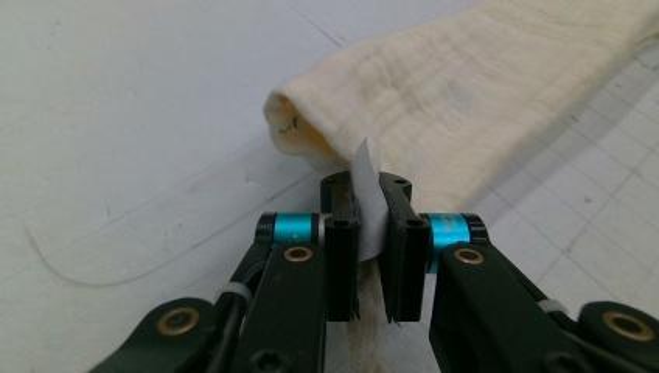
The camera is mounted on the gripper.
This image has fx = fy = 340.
<question>depth of the spot at pixel [42, 219] relative to the spot at pixel [375, 204], how much more
(Unit: mm) No need to be exact.</question>
<answer>23 mm.</answer>
<question>Depth to the cloth near [467, 94], please. (Unit: mm) No need to be exact.</question>
<answer>150 mm.</answer>
<question>Say the depth of the spot at pixel [72, 237]. (Unit: mm) No need to be exact.</question>
<answer>It's about 111 mm away.</answer>
<question>How far does the spot at pixel [375, 313] lie from the point of view of this shot, in mm? No need to be exact.</question>
<answer>Approximately 88 mm.</answer>
<question>Depth to the spot at pixel [173, 201], please. (Unit: mm) No need to be exact.</question>
<answer>Depth: 120 mm.</answer>
<question>I need to know: is the spot at pixel [398, 258] over 50 mm from the camera?</question>
<answer>Yes.</answer>
<question>depth of the spot at pixel [400, 334]
(Unit: mm) No need to be exact.</question>
<answer>It's 87 mm away.</answer>
